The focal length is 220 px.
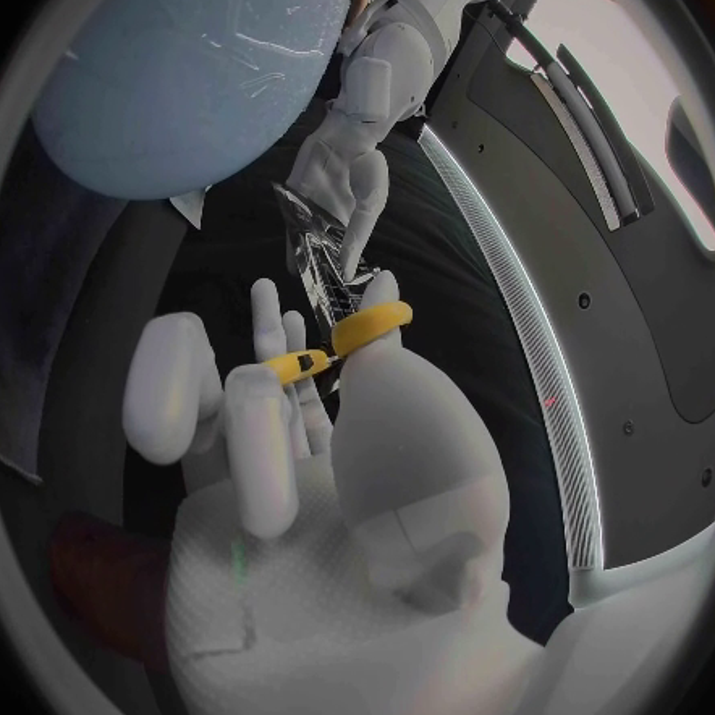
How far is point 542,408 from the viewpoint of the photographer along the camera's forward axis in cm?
104.6

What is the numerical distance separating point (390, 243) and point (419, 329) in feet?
1.26

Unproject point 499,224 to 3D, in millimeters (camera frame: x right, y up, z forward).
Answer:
(1066, 795, 1318)

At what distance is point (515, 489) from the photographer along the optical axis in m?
0.78

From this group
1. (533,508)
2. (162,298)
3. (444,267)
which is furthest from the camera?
(444,267)

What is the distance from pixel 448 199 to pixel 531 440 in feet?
5.22

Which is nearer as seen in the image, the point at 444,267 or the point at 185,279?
the point at 185,279

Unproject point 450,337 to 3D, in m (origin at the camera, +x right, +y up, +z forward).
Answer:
(0.428, 0.073, 0.951)

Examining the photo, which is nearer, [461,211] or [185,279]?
[185,279]

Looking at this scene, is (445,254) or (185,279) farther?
(445,254)

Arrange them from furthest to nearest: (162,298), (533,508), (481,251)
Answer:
1. (481,251)
2. (533,508)
3. (162,298)

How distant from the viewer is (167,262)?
0.769ft

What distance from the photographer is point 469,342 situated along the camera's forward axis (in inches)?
39.39

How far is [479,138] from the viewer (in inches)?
52.53

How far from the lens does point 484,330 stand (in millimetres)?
1094

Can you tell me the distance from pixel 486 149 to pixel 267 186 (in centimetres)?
173.5

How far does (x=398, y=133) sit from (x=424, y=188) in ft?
3.21

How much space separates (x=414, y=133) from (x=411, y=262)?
196.7cm

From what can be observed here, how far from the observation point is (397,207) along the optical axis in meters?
1.16

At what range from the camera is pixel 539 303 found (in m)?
1.10

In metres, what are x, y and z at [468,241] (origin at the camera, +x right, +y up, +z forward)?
(0.832, 0.689, 1.424)

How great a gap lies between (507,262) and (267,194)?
1.53 metres

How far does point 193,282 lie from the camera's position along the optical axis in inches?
21.81
